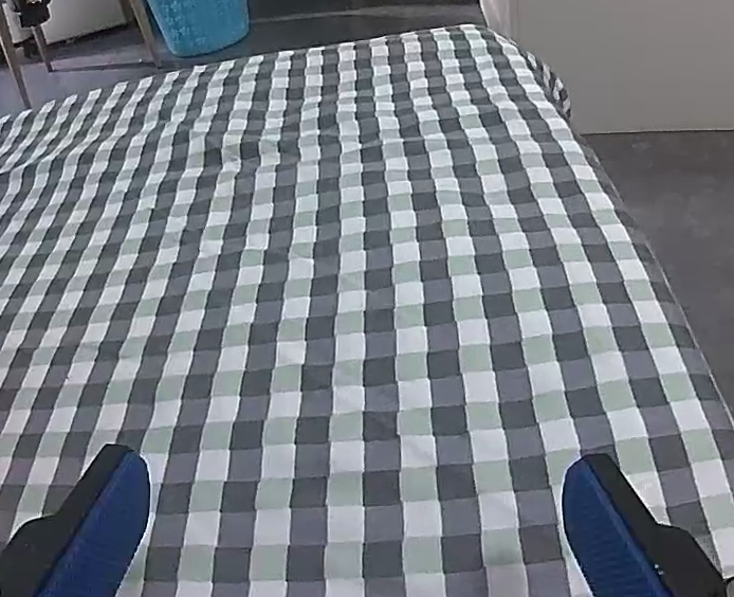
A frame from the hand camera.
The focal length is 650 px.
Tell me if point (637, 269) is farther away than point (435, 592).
Yes

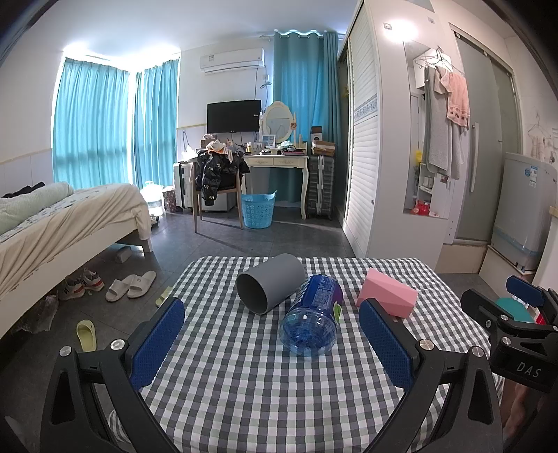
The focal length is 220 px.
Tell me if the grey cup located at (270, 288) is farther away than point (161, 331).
Yes

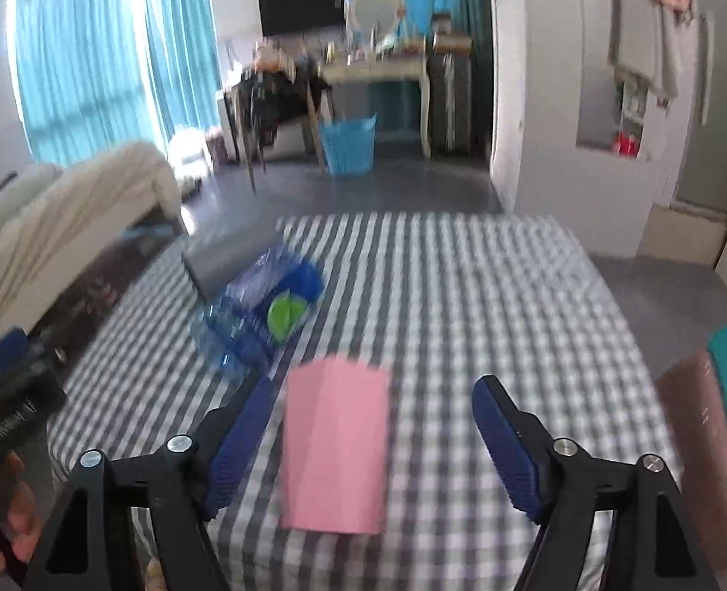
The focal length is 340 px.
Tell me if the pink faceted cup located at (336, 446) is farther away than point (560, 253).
No

